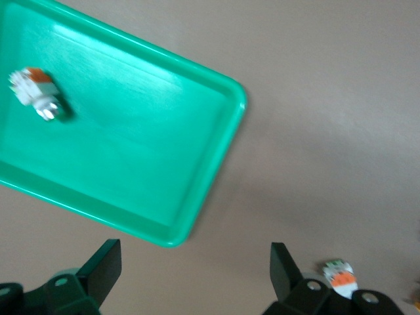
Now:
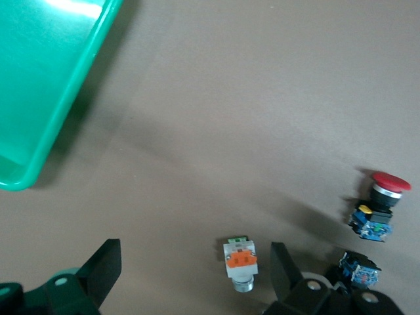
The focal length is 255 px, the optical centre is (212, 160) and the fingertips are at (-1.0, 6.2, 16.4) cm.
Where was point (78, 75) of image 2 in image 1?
[219, 161]
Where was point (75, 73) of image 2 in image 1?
[216, 159]
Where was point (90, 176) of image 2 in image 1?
[218, 228]
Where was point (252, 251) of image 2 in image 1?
[351, 272]
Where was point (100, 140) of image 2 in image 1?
[223, 201]
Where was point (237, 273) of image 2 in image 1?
[341, 290]
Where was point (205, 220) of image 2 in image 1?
[306, 250]
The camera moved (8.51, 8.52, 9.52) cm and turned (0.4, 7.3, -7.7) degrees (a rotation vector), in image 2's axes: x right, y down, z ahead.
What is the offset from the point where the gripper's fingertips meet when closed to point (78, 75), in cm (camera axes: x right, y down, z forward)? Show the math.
In image 1: (219, 161)
Lens distortion: small
With the camera's turn undone = (219, 161) rotated by (-0.4, -7.3, 7.7) degrees = (186, 162)
Parallax in x = 186 - 78 = 108 px
Pixels from centre = 186 - 212 = -26 px
Depth = (focal length * move right - pixels from centre * move ahead) / parallax = (255 * 8.51 - (-26) * 9.52) / 108 = (2170.05 - (-247.52)) / 108 = 2417.57 / 108 = 22.4 cm
Right of the camera = (x - centre x) * depth / focal length = (78 - 212) * 22.4 / 255 = -11.8 cm
Down from the camera = (y - centre y) * depth / focal length = (75 - 160) * 22.4 / 255 = -7.5 cm
Offset = (right, down, depth) - fingertips = (-11.8, -7.5, 22.4) - (-1.0, 6.2, 16.4) = (-10.8, -13.7, 6.0) cm
Between the fingers? no
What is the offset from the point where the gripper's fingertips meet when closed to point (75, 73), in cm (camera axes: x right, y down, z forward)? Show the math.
In image 1: (216, 159)
Lens distortion: small
With the camera's turn undone = (216, 159) rotated by (-0.4, -7.3, 7.7) degrees = (183, 159)
Parallax in x = 183 - 75 = 108 px
Pixels from centre = 183 - 212 = -29 px
Depth = (focal length * move right - pixels from centre * move ahead) / parallax = (255 * 8.51 - (-29) * 9.52) / 108 = (2170.05 - (-276.08)) / 108 = 2446.13 / 108 = 22.6 cm
Right of the camera = (x - centre x) * depth / focal length = (75 - 212) * 22.6 / 255 = -12.1 cm
Down from the camera = (y - centre y) * depth / focal length = (73 - 160) * 22.6 / 255 = -7.7 cm
Offset = (right, down, depth) - fingertips = (-12.1, -7.7, 22.6) - (-1.0, 6.2, 16.4) = (-11.1, -13.9, 6.2) cm
Between the fingers? no
